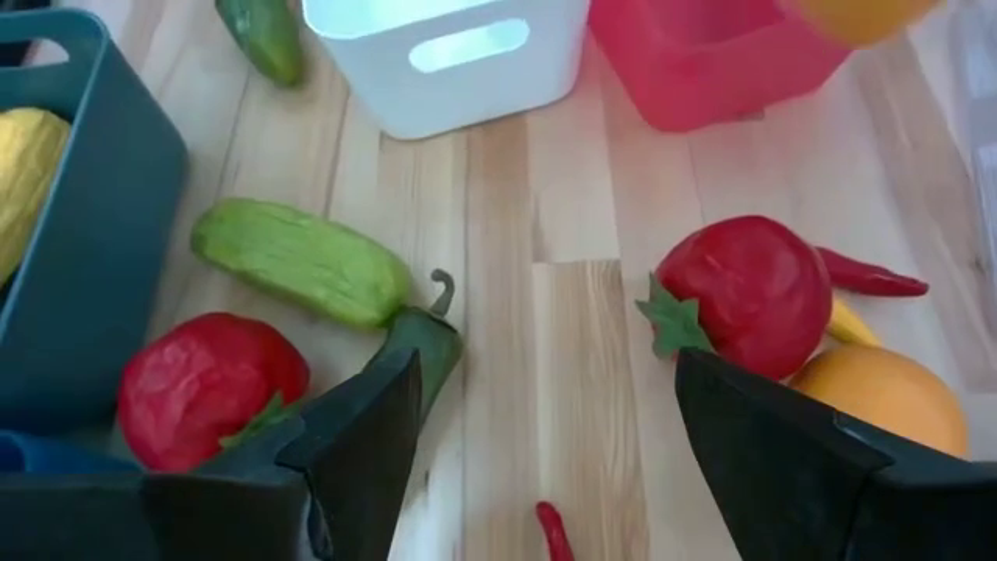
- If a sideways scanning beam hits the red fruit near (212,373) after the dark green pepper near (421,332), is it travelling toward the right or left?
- left
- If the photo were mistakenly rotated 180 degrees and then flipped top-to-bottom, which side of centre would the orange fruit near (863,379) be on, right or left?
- left
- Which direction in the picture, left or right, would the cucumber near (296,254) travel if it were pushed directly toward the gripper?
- right
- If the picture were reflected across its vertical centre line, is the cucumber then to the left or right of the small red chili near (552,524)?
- right
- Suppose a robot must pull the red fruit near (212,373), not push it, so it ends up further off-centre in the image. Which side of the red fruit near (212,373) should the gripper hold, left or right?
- left
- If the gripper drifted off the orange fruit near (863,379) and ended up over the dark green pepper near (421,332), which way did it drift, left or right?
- left
